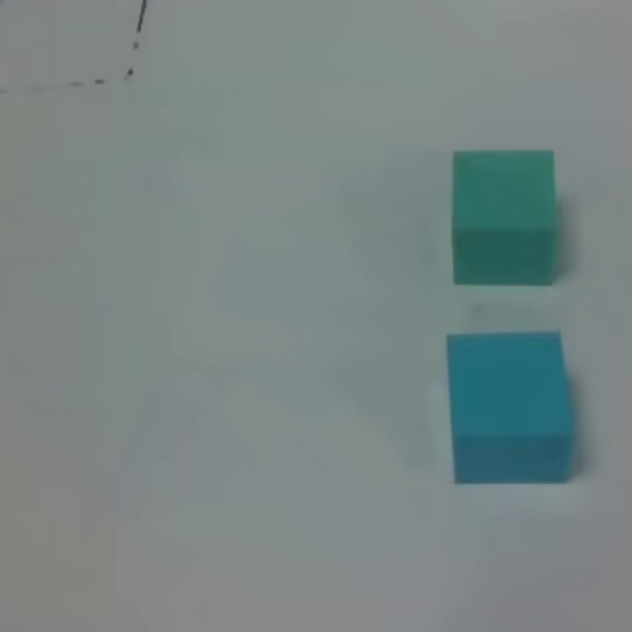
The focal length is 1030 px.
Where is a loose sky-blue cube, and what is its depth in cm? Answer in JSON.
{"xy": [510, 407], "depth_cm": 35.2}
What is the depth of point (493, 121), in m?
0.49
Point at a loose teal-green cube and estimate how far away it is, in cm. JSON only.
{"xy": [506, 217], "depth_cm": 40.4}
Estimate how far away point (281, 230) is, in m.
0.46
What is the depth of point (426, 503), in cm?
37.2
